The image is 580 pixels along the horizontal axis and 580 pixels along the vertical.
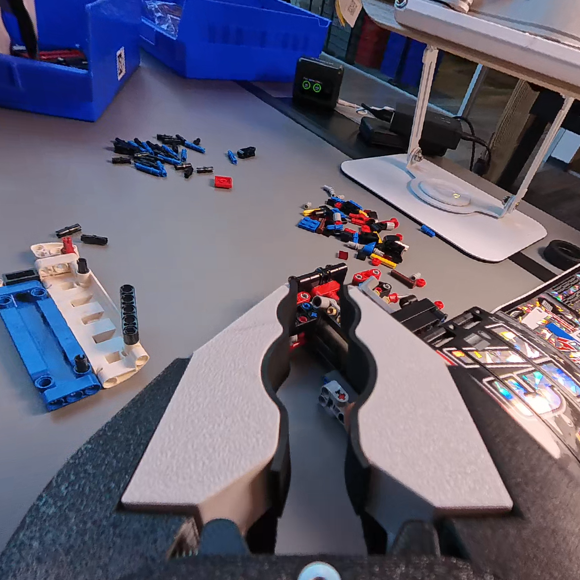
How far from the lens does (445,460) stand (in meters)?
0.065

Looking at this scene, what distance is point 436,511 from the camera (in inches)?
2.26

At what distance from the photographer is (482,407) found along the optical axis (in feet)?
0.250

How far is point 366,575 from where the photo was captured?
47 millimetres

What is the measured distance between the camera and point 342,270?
0.251 metres

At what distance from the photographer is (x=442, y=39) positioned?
0.366 meters

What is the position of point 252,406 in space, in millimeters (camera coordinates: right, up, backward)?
(-7, -26, -80)

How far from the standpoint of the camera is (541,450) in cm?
6.6

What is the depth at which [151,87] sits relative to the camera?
576 millimetres

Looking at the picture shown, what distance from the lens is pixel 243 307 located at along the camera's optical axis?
0.851 ft

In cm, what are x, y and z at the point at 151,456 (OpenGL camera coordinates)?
(-2.5, -3.2, -7.1)

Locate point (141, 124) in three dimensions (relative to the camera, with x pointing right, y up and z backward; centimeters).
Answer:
(-16.3, 18.3, -46.9)
